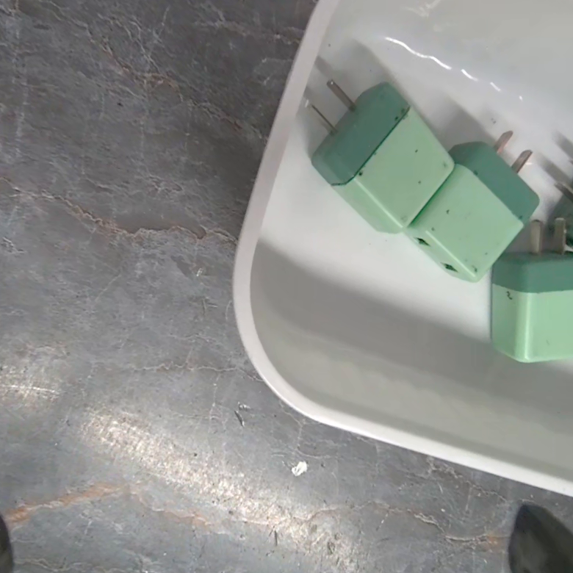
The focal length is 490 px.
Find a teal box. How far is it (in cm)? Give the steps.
Position in the image: (381, 156)
Opposite edges: (343, 117), (427, 201)
Apparent size = sqrt((427 - 343)^2 + (201 - 117)^2) = 119 px
True size: about 4.8 cm
Distance = focal length * true size / apparent size = 490 * 4.8 / 119 = 19.8 cm
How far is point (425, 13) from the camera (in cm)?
20.1
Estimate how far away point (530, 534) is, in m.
0.089
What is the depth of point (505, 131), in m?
0.235
